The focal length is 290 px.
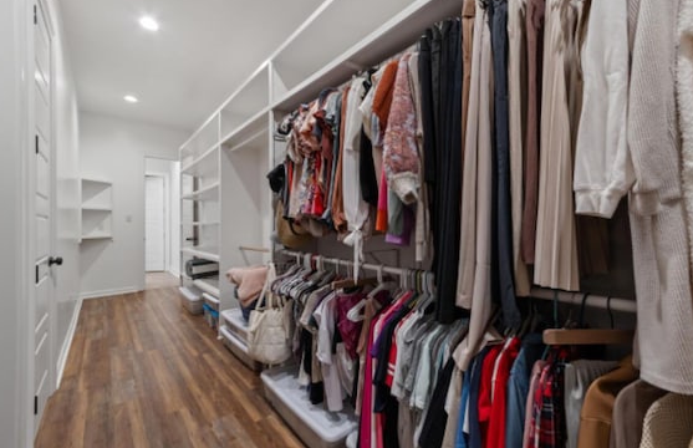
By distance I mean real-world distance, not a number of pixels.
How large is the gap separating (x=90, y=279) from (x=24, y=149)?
4256 mm

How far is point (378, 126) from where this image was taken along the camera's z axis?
3.50ft

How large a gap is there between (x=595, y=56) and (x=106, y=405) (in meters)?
2.86

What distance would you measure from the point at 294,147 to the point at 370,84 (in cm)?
61

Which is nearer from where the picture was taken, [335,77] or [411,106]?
[411,106]

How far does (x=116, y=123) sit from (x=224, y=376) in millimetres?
4572

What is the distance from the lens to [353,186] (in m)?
1.24

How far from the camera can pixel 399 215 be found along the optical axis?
1.03 m

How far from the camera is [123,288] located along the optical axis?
189 inches

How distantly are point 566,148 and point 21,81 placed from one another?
1.97m

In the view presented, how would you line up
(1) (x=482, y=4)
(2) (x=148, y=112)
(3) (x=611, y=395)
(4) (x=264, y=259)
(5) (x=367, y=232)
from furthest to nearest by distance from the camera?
(2) (x=148, y=112), (4) (x=264, y=259), (5) (x=367, y=232), (1) (x=482, y=4), (3) (x=611, y=395)

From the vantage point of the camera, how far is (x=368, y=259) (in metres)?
1.71

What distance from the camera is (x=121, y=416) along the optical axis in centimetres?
179

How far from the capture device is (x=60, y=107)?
2.37m

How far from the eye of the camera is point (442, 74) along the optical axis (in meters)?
0.92

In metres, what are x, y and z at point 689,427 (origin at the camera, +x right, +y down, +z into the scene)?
(0.67, 0.40, 0.51)

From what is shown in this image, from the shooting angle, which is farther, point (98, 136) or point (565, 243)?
point (98, 136)

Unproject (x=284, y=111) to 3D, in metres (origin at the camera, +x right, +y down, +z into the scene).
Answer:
(-0.44, -0.81, 2.13)

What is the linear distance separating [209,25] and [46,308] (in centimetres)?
238

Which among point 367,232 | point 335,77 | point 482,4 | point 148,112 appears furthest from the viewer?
point 148,112

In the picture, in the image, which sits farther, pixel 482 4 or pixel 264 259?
pixel 264 259

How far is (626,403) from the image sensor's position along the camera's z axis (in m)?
0.54

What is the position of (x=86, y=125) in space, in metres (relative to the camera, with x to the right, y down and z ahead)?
(-3.84, -1.47, 4.54)
